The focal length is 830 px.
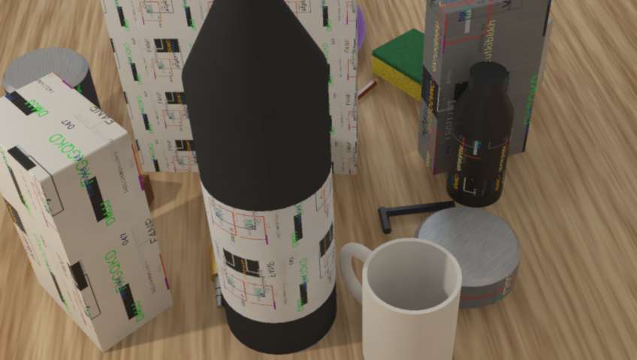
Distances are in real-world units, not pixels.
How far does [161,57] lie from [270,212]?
0.756ft

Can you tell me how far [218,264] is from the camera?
589 millimetres

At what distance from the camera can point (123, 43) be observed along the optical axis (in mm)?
679

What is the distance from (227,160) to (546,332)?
29.5 cm

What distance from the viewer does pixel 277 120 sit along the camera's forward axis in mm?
471

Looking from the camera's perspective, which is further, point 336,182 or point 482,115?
point 336,182

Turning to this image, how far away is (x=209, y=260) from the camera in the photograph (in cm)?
68.4

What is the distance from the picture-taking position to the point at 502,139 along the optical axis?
2.228 ft

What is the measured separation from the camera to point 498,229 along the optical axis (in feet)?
2.172

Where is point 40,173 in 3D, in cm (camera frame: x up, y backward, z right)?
(0.4, -51.3, -17.3)

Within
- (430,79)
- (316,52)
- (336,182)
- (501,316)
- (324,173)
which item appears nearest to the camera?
(316,52)

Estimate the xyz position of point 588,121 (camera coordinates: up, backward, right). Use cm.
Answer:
(5.7, -80.8, 26.4)

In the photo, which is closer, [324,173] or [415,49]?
[324,173]

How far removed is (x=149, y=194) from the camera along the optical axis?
29.08 inches

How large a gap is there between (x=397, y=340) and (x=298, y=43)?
0.721 feet

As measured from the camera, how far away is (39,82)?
22.94 inches

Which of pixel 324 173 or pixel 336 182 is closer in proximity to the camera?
pixel 324 173

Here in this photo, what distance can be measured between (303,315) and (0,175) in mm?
237

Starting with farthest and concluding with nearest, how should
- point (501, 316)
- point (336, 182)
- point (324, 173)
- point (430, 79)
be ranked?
1. point (336, 182)
2. point (430, 79)
3. point (501, 316)
4. point (324, 173)

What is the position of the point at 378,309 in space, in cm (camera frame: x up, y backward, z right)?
(-8.7, -55.3, 4.0)

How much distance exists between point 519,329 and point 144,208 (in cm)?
29.6

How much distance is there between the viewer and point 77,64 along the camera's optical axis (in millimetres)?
721

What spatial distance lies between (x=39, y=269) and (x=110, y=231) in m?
0.117
